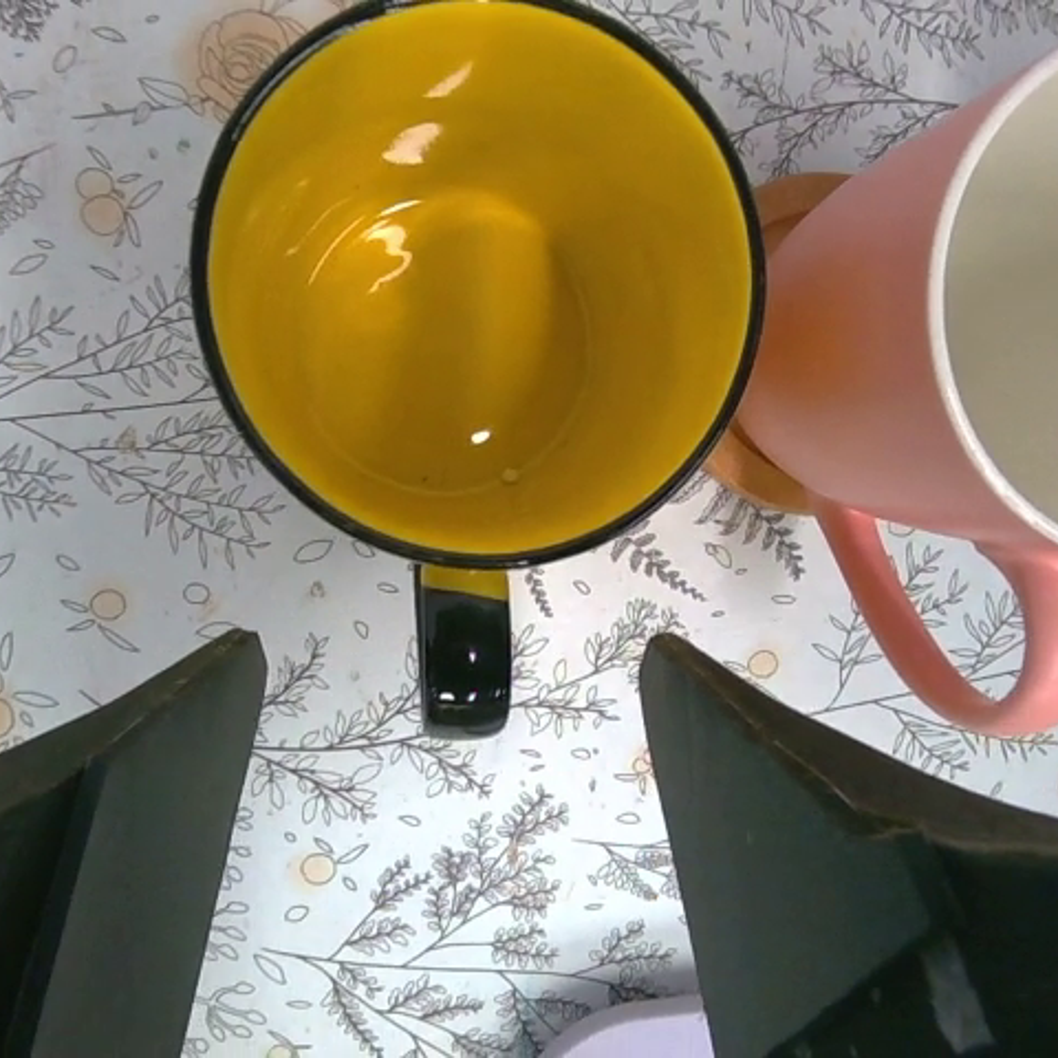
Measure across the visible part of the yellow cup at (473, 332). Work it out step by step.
Real span: about 8.5 cm
Edges: (267, 467), (737, 162)
Apparent span = sqrt((737 - 267)^2 + (467 - 162)^2) = 560 px
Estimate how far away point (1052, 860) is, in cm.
4.7
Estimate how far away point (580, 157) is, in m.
0.162
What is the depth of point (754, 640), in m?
0.238
